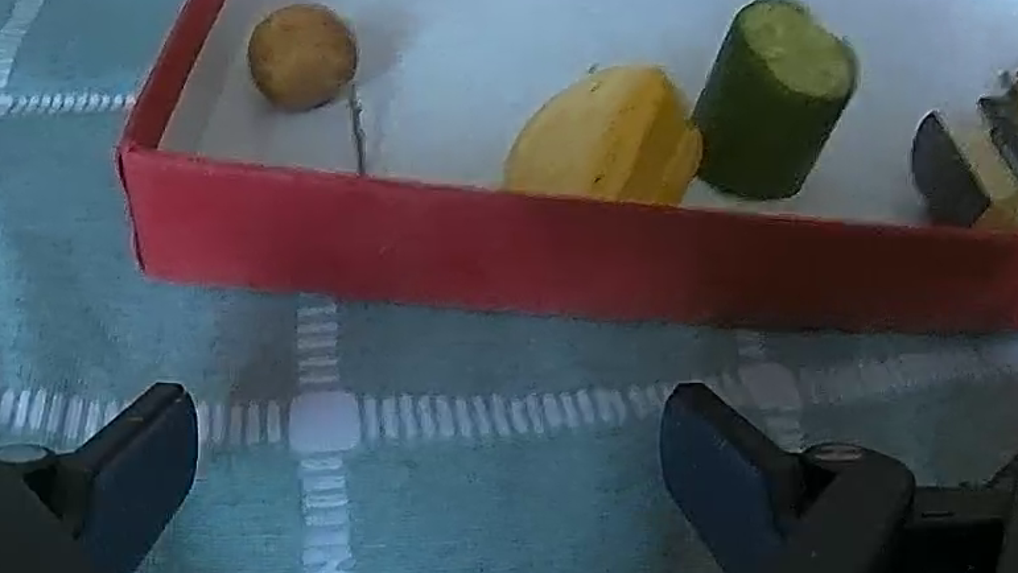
1. width of the small brown fruit?
0.027 meters
2. How far does the cucumber chunk at [779, 99] sit from the red tray at [707, 264]?
0.051 meters
